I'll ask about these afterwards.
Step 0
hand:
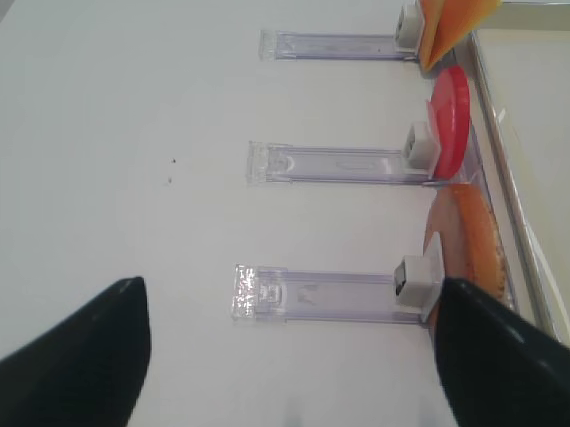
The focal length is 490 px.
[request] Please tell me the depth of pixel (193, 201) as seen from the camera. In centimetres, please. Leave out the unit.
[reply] 38.2
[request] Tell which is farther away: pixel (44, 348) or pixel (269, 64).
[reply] pixel (269, 64)
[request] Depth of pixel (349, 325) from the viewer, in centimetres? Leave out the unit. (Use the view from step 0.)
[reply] 32.6
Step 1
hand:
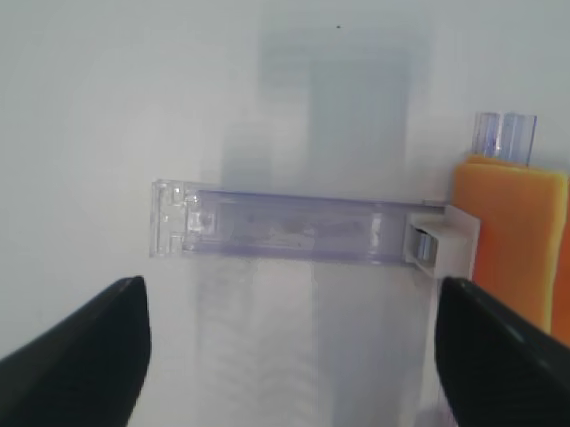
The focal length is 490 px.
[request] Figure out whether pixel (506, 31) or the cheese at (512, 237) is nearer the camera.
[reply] cheese at (512, 237)
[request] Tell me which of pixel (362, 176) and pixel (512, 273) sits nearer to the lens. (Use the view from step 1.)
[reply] pixel (512, 273)
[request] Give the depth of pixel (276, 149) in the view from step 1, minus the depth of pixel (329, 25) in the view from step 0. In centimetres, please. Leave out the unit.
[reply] -24.1
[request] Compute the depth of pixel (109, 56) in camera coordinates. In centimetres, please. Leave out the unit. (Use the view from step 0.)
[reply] 48.0
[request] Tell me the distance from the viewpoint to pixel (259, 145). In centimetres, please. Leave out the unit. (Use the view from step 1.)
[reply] 25.2
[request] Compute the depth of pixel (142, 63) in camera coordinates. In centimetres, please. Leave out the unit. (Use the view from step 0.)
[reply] 47.3
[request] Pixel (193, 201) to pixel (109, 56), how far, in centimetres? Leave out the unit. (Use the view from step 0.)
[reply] 20.3
